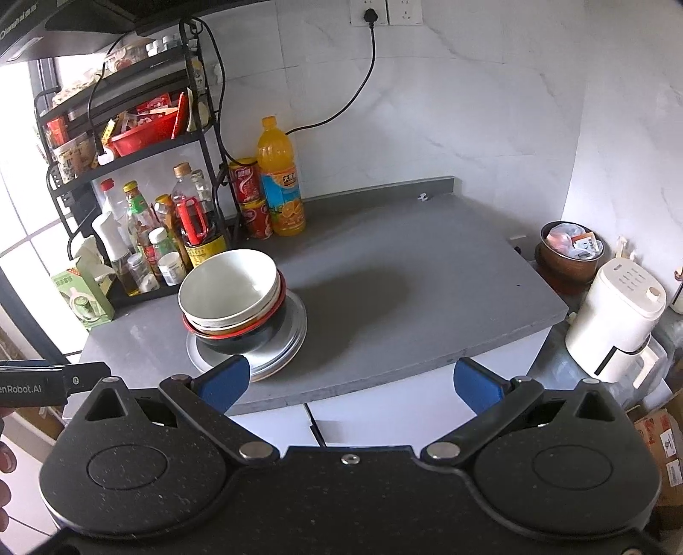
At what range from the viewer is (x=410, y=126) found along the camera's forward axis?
75.8 cm

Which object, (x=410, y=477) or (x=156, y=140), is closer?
(x=410, y=477)

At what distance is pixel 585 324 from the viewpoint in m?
0.633

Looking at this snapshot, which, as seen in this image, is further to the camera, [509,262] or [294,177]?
[294,177]

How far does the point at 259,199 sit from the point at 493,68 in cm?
73.7

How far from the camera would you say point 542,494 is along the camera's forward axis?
38 mm

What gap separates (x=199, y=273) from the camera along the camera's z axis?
0.475 meters

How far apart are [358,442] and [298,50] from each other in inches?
34.93

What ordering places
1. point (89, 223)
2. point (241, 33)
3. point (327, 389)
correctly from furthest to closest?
point (89, 223)
point (241, 33)
point (327, 389)

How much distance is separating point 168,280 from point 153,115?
364mm

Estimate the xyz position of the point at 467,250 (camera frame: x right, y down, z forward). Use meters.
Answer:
(0.258, -0.067, 0.671)

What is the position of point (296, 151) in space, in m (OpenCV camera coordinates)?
(-0.135, -0.323, 0.738)

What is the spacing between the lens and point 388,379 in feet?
1.554

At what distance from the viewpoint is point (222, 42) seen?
1.704 ft

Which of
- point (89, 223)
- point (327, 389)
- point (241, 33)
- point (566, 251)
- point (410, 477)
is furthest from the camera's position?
point (566, 251)

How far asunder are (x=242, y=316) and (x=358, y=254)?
13.78 inches

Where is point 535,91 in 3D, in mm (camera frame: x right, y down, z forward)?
(572, -590, 735)

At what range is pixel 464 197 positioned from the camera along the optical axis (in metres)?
0.932

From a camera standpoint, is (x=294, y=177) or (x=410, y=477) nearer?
(x=410, y=477)

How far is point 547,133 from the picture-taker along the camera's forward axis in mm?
840

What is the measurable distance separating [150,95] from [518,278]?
90.3 centimetres

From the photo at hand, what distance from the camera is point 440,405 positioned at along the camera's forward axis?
0.598 m

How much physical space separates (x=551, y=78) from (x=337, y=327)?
0.998 m
